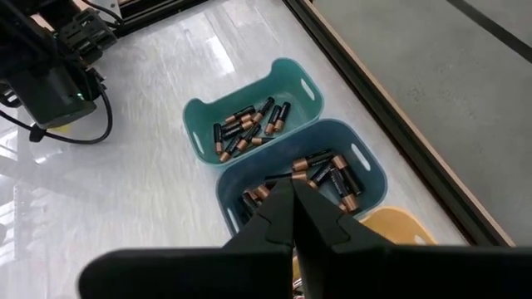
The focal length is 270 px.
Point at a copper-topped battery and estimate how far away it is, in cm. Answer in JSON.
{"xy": [318, 158], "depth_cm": 31.8}
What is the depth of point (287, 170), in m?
0.325
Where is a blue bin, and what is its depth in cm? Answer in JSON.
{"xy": [327, 134], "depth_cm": 30.3}
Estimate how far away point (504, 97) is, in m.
1.252
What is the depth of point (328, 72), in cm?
39.1
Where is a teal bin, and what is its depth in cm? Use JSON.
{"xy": [288, 85], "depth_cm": 36.1}
